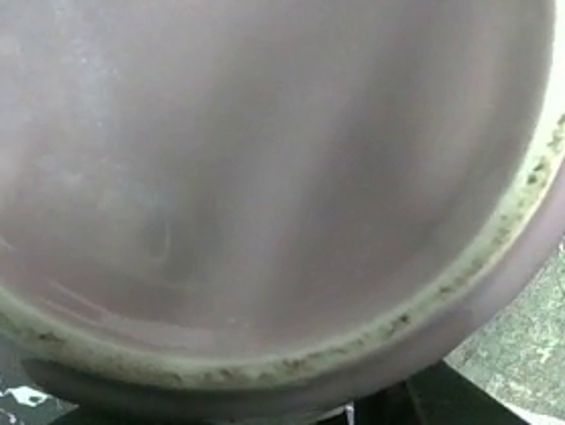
(1) Range to the spot at (80, 377), in cm? Digits only.
Solution: 7.7
(2) Range to the spot at (106, 354), in cm? Digits only.
Solution: 7.6
(3) Range to the spot at (171, 17), in cm? Digits only.
Solution: 7.4
(4) Range to the spot at (454, 236), in cm? Digits only.
Solution: 7.5
(5) Range to the spot at (314, 149), in cm? Digits only.
Solution: 7.5
